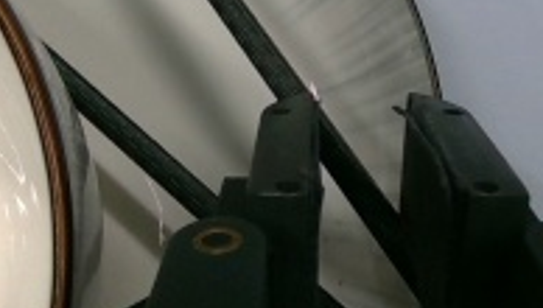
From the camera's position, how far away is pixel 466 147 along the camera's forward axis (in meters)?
0.085

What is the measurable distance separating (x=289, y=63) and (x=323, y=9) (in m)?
0.014

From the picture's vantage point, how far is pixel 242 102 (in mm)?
137

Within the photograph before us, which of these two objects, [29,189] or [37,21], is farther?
[37,21]

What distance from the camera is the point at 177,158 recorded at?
13.6 cm

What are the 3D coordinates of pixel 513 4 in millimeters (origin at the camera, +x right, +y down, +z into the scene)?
(63, -39, 153)

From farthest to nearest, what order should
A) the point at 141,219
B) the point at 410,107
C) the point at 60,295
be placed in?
the point at 141,219 > the point at 410,107 > the point at 60,295

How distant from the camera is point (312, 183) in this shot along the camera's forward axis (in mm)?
79

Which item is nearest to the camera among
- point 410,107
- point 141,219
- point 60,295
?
point 60,295

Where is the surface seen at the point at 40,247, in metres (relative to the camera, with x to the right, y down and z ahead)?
(-0.043, 0.017, 0.117)

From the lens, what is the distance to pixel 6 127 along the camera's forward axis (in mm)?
113

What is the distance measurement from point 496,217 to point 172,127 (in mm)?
81

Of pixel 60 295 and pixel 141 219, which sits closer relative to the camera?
pixel 60 295

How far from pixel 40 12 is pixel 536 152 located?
0.122m

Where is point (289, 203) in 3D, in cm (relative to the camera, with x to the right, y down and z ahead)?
(0.2, 0.6, 7.6)

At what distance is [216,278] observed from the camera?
0.215 feet

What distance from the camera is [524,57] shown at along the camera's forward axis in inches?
5.95

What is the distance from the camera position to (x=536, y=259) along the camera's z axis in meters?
0.067

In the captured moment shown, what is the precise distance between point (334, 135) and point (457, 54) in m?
0.060

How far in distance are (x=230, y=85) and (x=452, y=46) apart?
58mm

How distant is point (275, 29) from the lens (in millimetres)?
137

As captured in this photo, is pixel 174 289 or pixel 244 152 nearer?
pixel 174 289
